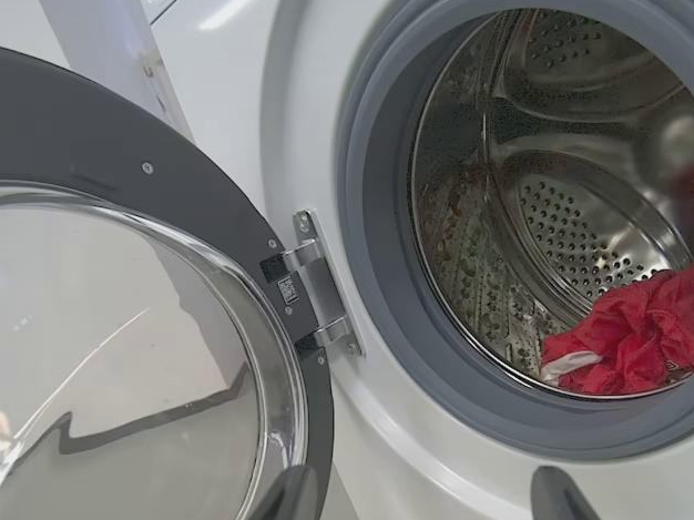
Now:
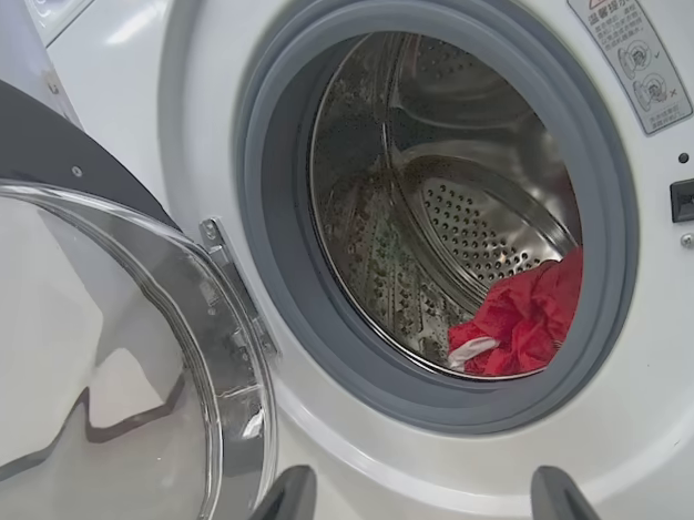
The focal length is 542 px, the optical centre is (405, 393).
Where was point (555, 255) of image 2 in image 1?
[664, 263]
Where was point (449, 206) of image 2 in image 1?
[547, 205]
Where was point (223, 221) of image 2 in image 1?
[318, 213]
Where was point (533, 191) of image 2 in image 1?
[646, 192]
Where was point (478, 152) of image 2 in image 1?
[586, 148]
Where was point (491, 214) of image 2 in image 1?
[592, 215]
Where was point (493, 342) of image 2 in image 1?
[595, 356]
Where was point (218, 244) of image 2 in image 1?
[311, 237]
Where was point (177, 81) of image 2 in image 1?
[284, 61]
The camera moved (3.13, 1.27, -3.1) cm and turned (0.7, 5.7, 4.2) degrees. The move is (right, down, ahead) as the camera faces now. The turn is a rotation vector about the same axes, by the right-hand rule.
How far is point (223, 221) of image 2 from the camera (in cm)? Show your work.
Match in image 1: (318, 213)
Lens distortion: small
With the camera's turn undone = (318, 213) rotated by (-0.7, -5.7, -4.2) degrees = (249, 225)
Disparity in x = 249 - 223 = 26 px
Pixels from centre = 249 - 405 = -156 px
Depth = (focal length × move right - pixels from centre × move ahead) / disparity = (542 × 3.13 - (-156) × (-3.1)) / 26 = (1696.46 - 483.6) / 26 = 1212.86 / 26 = 46.6 cm
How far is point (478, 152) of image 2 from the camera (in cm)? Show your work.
Match in image 1: (586, 148)
Lens distortion: small
With the camera's turn undone = (586, 148) rotated by (-0.7, -5.7, -4.2) degrees = (510, 152)
Disparity in x = 510 - 478 = 32 px
Pixels from centre = 510 - 405 = 105 px
Depth = (focal length × move right - pixels from centre × move ahead) / disparity = (542 × 3.13 - 105 × (-3.1)) / 32 = (1696.46 - (-325.5)) / 32 = 2021.96 / 32 = 63.2 cm
